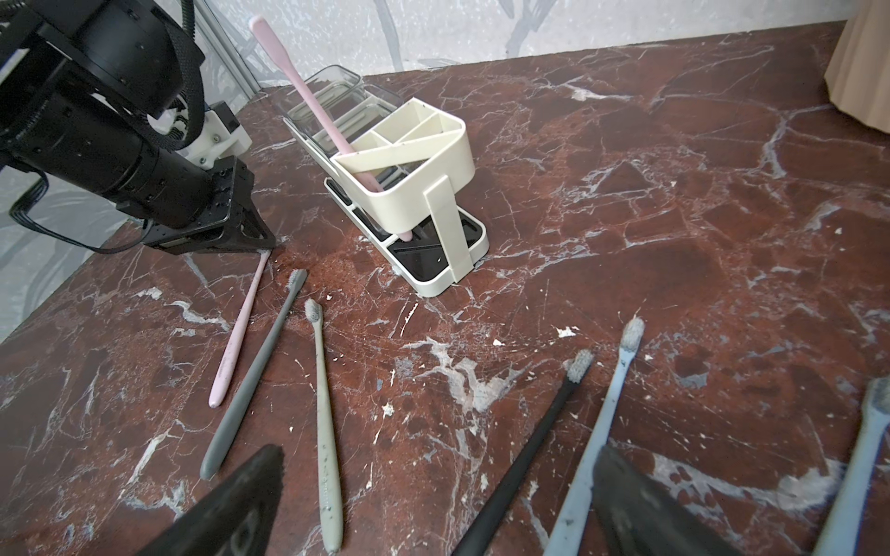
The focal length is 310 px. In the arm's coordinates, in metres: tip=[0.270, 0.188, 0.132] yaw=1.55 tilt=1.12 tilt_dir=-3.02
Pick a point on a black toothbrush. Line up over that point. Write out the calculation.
Black toothbrush: pixel (483, 527)
Going straight down, the gripper lands at: (491, 494)
Error right in the picture ≈ -0.006 m
Error up in the picture ≈ -0.015 m
Picture right, in the arm's axes = (cos(yaw), sin(yaw)) = (cos(1.55), sin(1.55)) = (0.021, 1.000)
Picture up, in the arm's axes = (-sin(yaw), cos(yaw)) = (-1.000, 0.021)
Move = error right × picture right + error up × picture up = -0.006 × (0.021, 1.000) + (-0.015) × (-1.000, 0.021) = (0.015, -0.006) m
Goal = tip + move = (0.270, 0.188) + (0.015, -0.006) = (0.285, 0.182) m
Length of the move = √(0.015² + (-0.006)²) = 0.016 m
Lined up already (within 0.02 m)? 0.016 < 0.02, so yes
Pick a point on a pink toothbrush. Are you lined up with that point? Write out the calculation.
Pink toothbrush: pixel (233, 348)
Going straight down, the gripper lands at: (491, 494)
Error right in the picture ≈ -0.236 m
Error up in the picture ≈ 0.114 m
Picture right, in the arm's axes = (cos(yaw), sin(yaw)) = (cos(1.55), sin(1.55)) = (0.021, 1.000)
Picture up, in the arm's axes = (-sin(yaw), cos(yaw)) = (-1.000, 0.021)
Move = error right × picture right + error up × picture up = -0.236 × (0.021, 1.000) + 0.114 × (-1.000, 0.021) = (-0.119, -0.234) m
Goal = tip + move = (0.270, 0.188) + (-0.119, -0.234) = (0.151, -0.046) m
Length of the move = √((-0.119)² + (-0.234)²) = 0.263 m
Lined up (within 0.02 m)? 0.263 ≥ 0.02, so no
